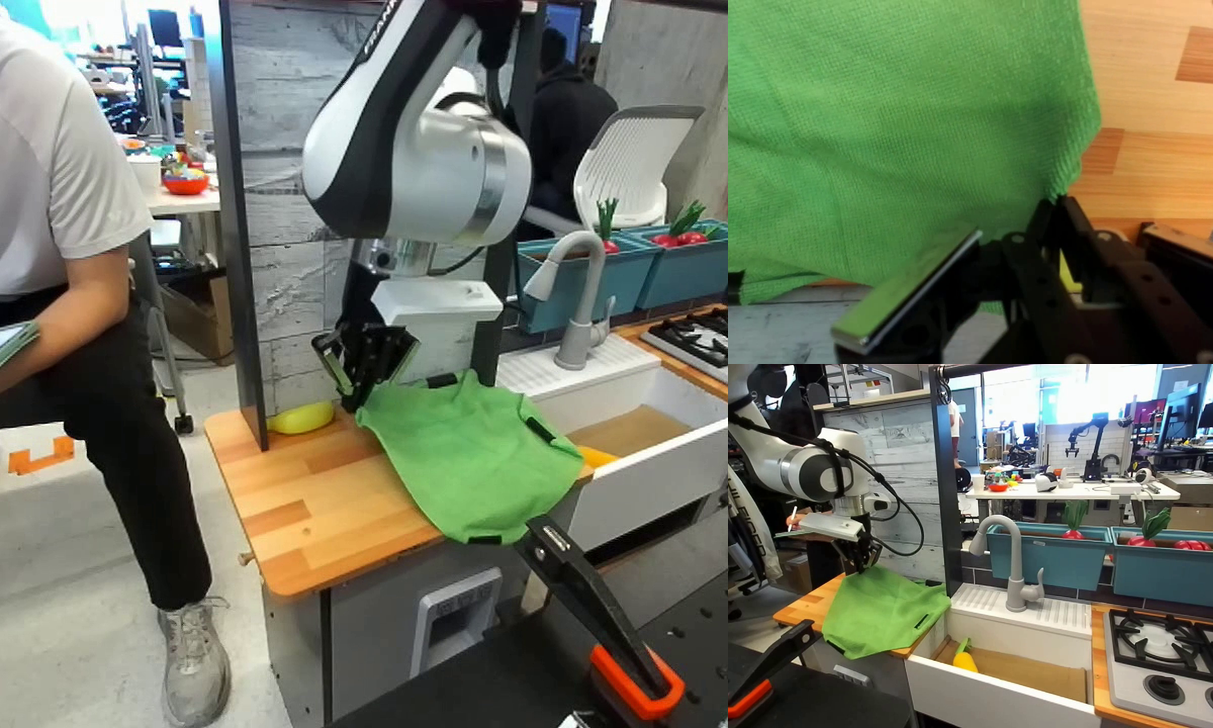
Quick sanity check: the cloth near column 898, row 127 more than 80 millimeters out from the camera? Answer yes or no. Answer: Yes
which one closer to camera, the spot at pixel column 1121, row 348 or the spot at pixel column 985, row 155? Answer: spot at pixel column 1121, row 348
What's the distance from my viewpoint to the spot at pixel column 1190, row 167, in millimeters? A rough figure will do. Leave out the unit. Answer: 237
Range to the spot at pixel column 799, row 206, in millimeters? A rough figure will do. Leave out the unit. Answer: 207
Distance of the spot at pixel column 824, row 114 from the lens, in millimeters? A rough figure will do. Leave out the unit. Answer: 188
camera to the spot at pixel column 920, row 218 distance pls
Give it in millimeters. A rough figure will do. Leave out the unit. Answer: 212
